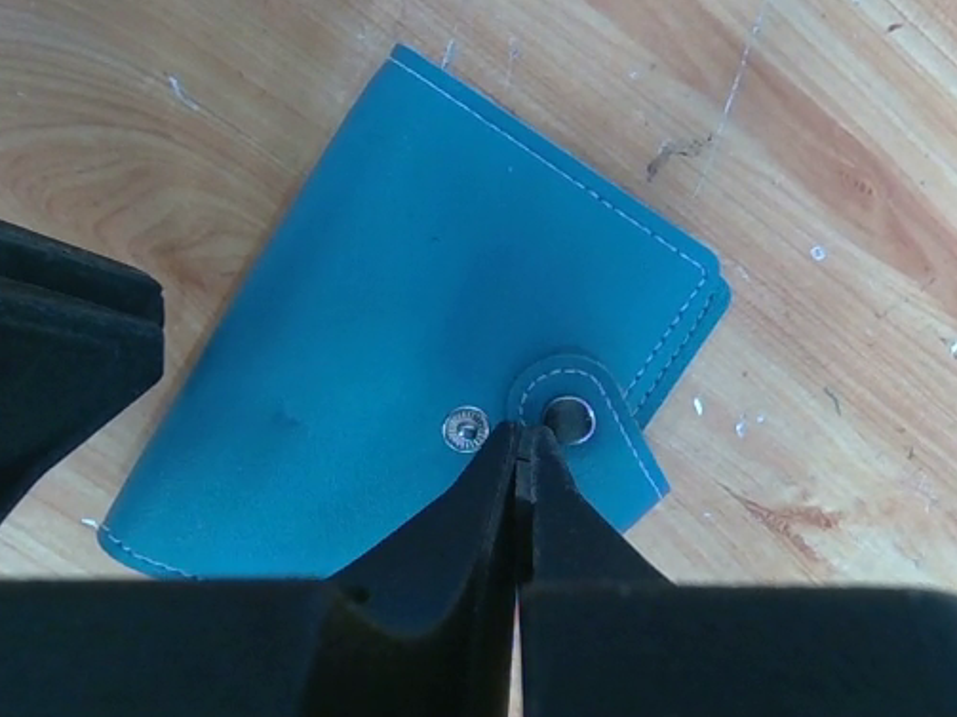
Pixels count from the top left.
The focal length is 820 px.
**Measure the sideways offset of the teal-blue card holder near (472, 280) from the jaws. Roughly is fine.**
left: 9 millimeters

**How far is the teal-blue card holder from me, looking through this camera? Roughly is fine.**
~145 millimeters

